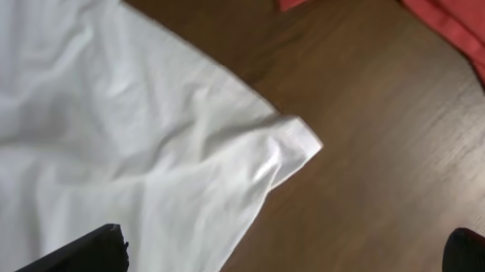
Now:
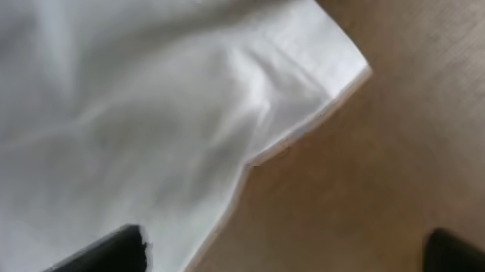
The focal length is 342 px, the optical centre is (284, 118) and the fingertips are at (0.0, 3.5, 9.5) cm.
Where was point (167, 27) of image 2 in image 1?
[241, 128]
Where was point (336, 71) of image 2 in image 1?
[308, 147]
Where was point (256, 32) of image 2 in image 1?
[277, 130]
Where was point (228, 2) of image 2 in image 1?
[267, 119]
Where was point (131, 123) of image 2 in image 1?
[217, 171]
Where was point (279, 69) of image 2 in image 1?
[286, 146]
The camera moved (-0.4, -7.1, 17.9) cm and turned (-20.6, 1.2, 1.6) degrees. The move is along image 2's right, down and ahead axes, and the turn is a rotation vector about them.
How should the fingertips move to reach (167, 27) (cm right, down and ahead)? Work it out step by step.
Match in image 1: (241, 128)
Lens distortion: small
With the camera's turn undone = (241, 128) rotated by (20.6, -1.2, -1.6) degrees = (230, 2)
Shift in x = 230 − 167 = 63 px
Pixels from centre = 230 − 284 = -54 px
Depth = (focal length × move right − pixels from centre × move ahead) ÷ shift = (342 × (-0.4) − (-54) × 17.9) ÷ 63 = (-136.8 − (-966.6)) ÷ 63 = 829.8 ÷ 63 = 13.2 cm
Right of the camera = (x − centre x) × depth ÷ focal length = (167 − 284) × 13.2 ÷ 342 = -4.5 cm
Down from the camera = (y − centre y) × depth ÷ focal length = (27 − 118) × 13.2 ÷ 342 = -3.5 cm
Offset = (right, down, depth) − fingertips = (-4.5, -3.5, 13.2) − (0.0, 3.5, 9.5) = (-4.5, -7.0, 3.7) cm
Between the fingers? no
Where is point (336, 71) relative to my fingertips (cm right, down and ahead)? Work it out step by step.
Match in image 1: (308, 147)
Lens distortion: small
With the camera's turn undone = (308, 147) rotated by (20.6, -1.2, -1.6) degrees = (301, 21)
Shift in y = 21 − 71 = -50 px
Pixels from centre = 21 − 118 = -97 px
Depth = (focal length × move down − pixels from centre × move ahead) ÷ shift = (342 × (-7.1) − (-97) × 17.9) ÷ (-50) = (-2428.2 − (-1736.3)) ÷ (-50) = -691.9 ÷ (-50) = 13.8 cm
Right of the camera = (x − centre x) × depth ÷ focal length = (336 − 284) × 13.8 ÷ 342 = 2.1 cm
Down from the camera = (y − centre y) × depth ÷ focal length = (71 − 118) × 13.8 ÷ 342 = -1.9 cm
Offset = (right, down, depth) − fingertips = (2.1, -1.9, 13.8) − (0.0, 3.5, 9.5) = (2.1, -5.4, 4.3) cm
Between the fingers? no
